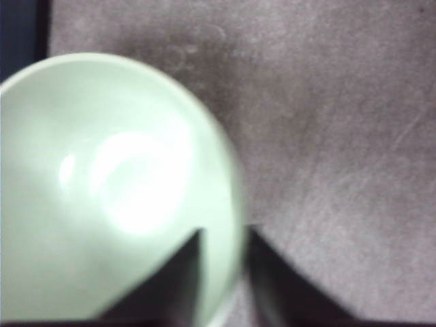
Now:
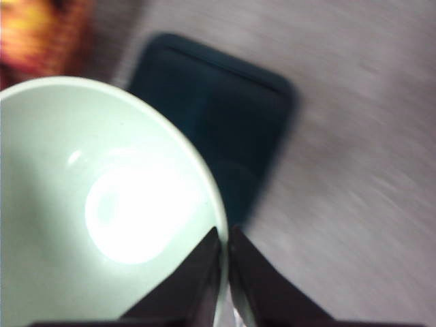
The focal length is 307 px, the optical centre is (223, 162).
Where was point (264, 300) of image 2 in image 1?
on the gripper
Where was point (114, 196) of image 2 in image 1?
out of view
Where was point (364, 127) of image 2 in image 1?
out of view
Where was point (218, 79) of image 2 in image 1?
out of view
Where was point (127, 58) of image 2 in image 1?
out of view
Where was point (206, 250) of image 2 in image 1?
on the gripper
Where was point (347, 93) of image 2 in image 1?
out of view
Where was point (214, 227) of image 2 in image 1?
on the gripper
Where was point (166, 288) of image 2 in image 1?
on the gripper
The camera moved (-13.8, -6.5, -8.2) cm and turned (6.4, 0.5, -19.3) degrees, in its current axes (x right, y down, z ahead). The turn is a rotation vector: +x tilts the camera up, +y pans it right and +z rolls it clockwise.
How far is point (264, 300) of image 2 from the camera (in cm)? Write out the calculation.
Same point in image 1: it moves with the camera, so can't triangulate
Estimated depth: about 7.4 cm
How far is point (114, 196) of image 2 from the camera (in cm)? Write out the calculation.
Same point in image 1: out of view, so can't triangulate
Estimated depth: about 16.7 cm
